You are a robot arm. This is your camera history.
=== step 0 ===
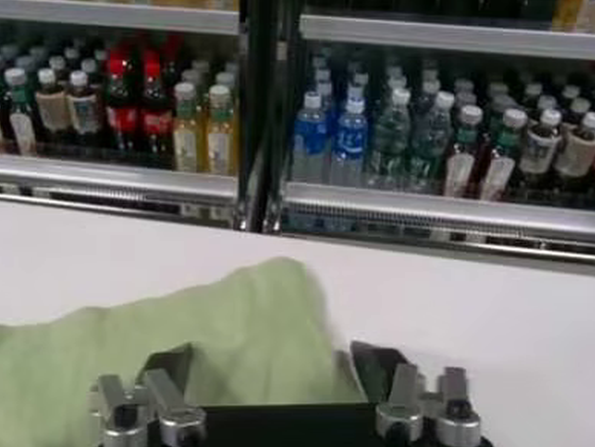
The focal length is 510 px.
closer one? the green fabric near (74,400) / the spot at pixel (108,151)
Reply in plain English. It's the green fabric near (74,400).
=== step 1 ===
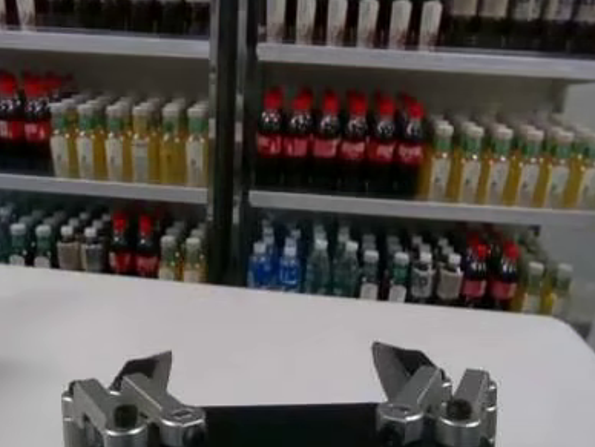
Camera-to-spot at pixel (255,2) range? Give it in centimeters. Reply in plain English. Around 117.6 centimeters.
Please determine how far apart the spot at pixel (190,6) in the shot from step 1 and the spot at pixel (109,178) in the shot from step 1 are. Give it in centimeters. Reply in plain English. 47.9 centimeters
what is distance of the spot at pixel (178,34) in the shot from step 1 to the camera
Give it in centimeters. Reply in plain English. I'd say 128.0 centimeters.
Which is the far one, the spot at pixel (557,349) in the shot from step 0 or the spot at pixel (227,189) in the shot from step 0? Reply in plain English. It would be the spot at pixel (227,189) in the shot from step 0.
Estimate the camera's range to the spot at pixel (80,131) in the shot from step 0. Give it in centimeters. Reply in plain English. The depth is 104.9 centimeters.
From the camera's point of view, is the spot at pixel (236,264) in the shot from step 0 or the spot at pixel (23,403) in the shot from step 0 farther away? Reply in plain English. It's the spot at pixel (236,264) in the shot from step 0.
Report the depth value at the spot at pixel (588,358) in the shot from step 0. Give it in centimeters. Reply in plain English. Roughly 24.3 centimeters from the viewpoint.
